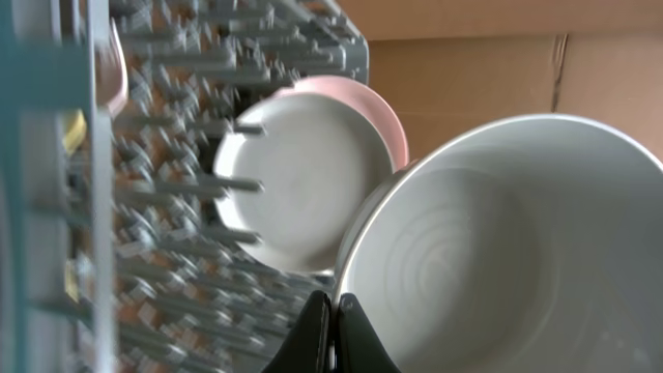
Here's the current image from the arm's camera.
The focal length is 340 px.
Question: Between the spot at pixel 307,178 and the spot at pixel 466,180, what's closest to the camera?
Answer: spot at pixel 466,180

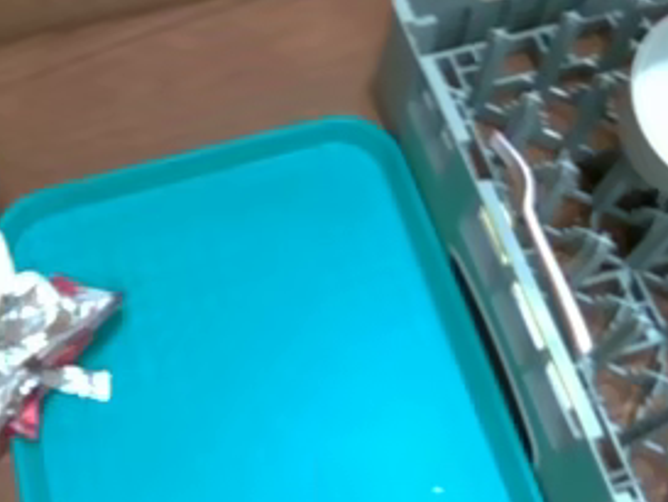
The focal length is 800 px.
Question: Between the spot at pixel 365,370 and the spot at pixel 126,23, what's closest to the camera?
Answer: spot at pixel 365,370

